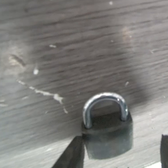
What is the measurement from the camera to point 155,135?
126 millimetres

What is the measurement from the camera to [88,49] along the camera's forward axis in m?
0.07

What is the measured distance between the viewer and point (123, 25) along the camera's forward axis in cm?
6.7

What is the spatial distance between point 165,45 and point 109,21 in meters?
0.04

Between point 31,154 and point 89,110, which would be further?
point 31,154

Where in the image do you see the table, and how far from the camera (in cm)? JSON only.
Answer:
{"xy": [133, 14], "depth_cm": 6.5}

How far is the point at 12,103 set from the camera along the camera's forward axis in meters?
0.09

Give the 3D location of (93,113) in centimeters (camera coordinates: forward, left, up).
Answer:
(10.0, -0.7, -1.7)

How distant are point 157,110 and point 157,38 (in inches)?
2.24

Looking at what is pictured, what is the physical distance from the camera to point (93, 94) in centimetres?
9.2

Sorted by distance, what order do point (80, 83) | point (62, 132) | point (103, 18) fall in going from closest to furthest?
point (103, 18) < point (80, 83) < point (62, 132)

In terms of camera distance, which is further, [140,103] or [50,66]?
[140,103]

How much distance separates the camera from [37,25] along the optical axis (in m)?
0.07

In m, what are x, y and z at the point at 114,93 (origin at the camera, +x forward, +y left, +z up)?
(0.092, -0.019, -0.006)

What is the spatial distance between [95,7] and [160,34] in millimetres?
38

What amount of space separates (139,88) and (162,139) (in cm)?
3.2

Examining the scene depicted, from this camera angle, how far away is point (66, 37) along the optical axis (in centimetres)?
7.0

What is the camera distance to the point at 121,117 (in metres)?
0.10

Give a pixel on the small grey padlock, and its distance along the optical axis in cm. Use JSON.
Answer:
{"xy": [108, 140], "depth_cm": 9.8}
